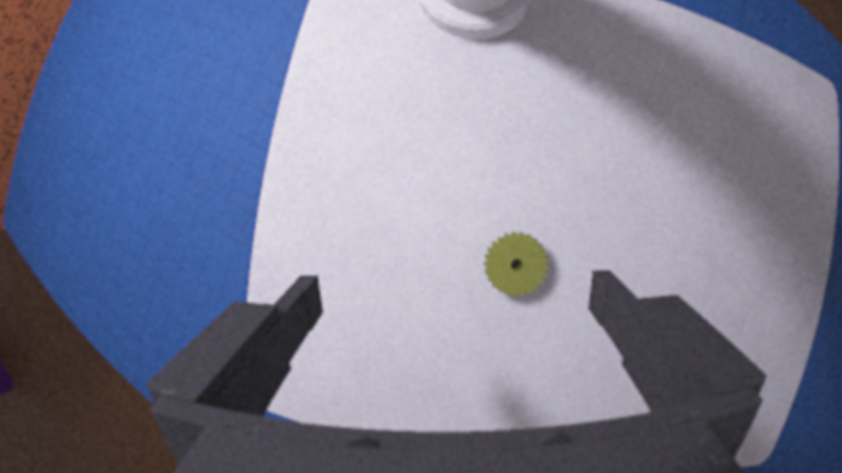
Does the TCP fall short of the gear after 20 centimetres along its heading? Reply YES or NO.
NO
Does the TCP fall short of the surface at x=619, y=137 after 31 centimetres along its heading? Reply YES or NO.
NO
Does the TCP fall short of the surface at x=98, y=306 after 20 centimetres along its heading? Reply YES or NO.
NO
Does the TCP fall short of the surface at x=304, y=74 after 30 centimetres along its heading? Reply YES or NO.
NO
Sighting down the gripper, is the gear within 3 centimetres of that line? Reply YES or NO.
NO
Before grasping the surface at x=304, y=74, does the gripper need to go left? Reply YES or NO.
YES
Horizontal and vertical move so the jaws point at the surface at x=98, y=306? No need to be exact. Don't use digits.
thirty-nine centimetres left, ten centimetres down
